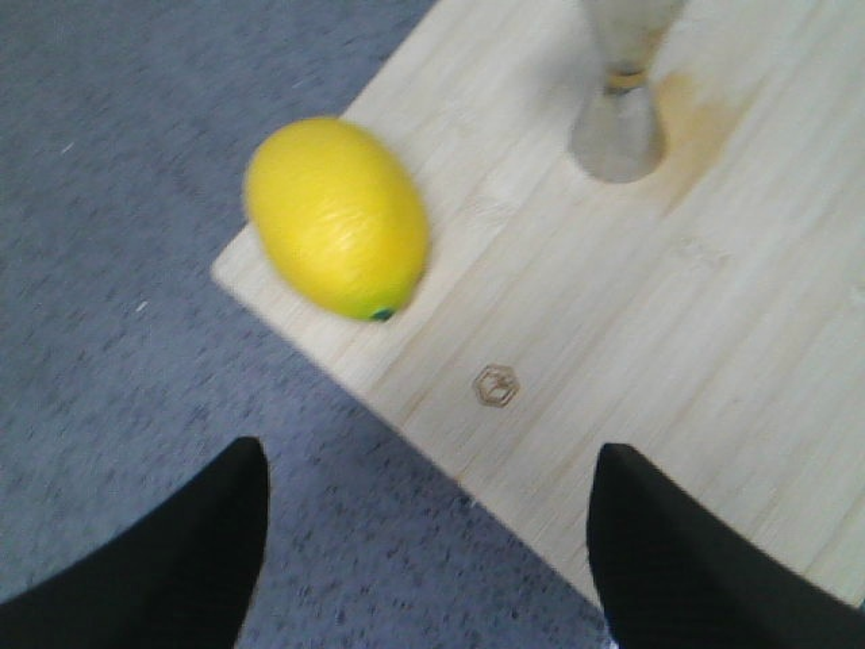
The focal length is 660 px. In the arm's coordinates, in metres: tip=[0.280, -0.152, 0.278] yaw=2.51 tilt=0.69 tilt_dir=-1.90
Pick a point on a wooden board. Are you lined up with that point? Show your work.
Wooden board: pixel (673, 314)
Spot straight below the gripper: (509, 495)
Error right in the picture: about 0.065 m
Error up in the picture: about 0.070 m
Picture right, in the arm's axes = (cos(yaw), sin(yaw)) = (cos(2.51), sin(2.51)) = (-0.807, 0.590)
Picture up, in the arm's axes = (-sin(yaw), cos(yaw)) = (-0.590, -0.807)
Move = error right * picture right + error up * picture up = 0.065 * (-0.807, 0.590) + 0.070 * (-0.590, -0.807) = (-0.094, -0.018) m
New position = tip + move = (0.280, -0.152) + (-0.094, -0.018) = (0.186, -0.170) m
Distance to move = sqrt((-0.094)^2 + (-0.018)^2) = 0.096 m
Lined up (within 0.02 m)? 0.096 >= 0.02, so no
